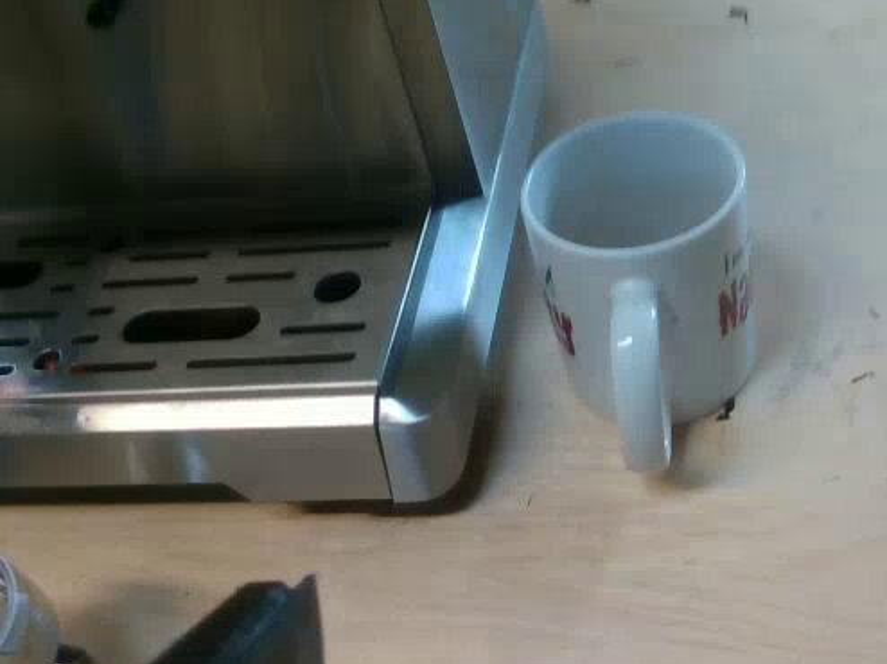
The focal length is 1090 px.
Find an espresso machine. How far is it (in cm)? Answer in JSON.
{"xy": [264, 140], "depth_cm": 46.1}
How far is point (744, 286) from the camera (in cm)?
40.7
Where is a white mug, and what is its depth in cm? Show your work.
Position in the image: (636, 194)
Edge pixels: (627, 113), (653, 469)
Apparent size = √((653 − 627)² + (469 − 113)²) = 357 px
Physical size ≈ 13.8 cm
Distance = focal length × physical size / apparent size = 1090 × 13.8 / 357 = 42.1 cm
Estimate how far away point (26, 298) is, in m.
0.461
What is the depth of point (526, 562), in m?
0.404
